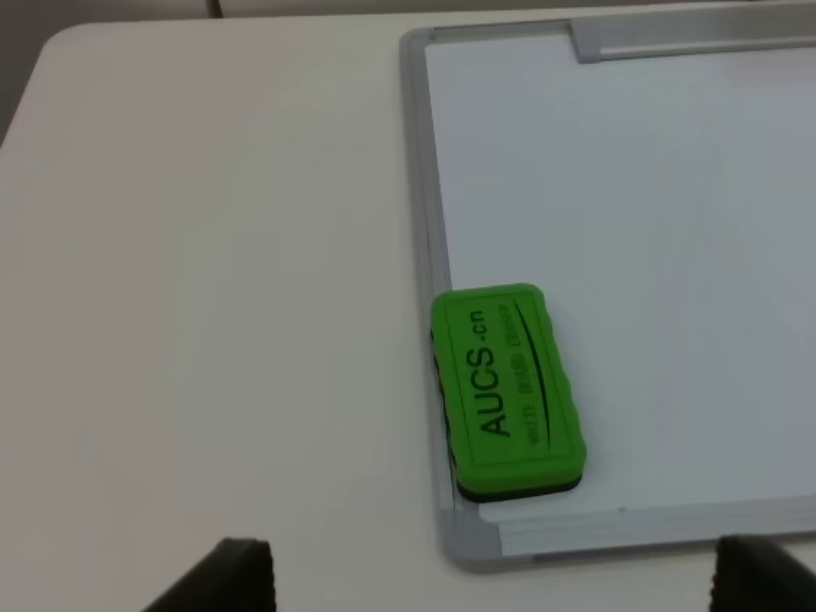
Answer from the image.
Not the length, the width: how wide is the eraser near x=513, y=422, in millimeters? 59 mm
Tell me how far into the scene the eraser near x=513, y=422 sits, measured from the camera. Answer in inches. 15.9 in
